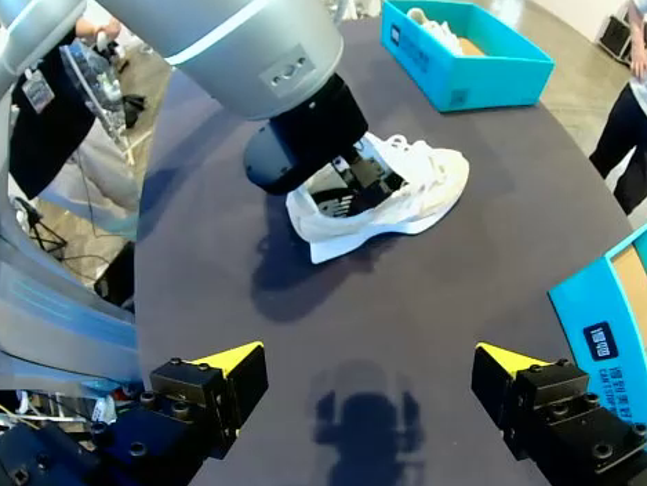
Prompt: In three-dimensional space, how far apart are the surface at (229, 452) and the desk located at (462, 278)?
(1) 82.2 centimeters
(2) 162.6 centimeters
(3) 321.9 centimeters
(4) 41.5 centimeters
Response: 4

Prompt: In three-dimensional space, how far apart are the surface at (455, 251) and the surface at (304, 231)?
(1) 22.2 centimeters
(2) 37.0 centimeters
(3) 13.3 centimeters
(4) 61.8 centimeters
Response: 1

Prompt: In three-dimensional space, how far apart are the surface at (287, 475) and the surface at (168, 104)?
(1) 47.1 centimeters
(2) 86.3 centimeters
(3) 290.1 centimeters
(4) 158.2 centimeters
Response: 2

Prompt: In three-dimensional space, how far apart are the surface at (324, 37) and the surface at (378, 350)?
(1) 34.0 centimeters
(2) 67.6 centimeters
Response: 1

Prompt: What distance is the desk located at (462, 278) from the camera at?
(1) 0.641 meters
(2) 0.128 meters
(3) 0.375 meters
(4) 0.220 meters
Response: 3

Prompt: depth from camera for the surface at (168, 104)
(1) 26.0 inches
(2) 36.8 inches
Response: 1

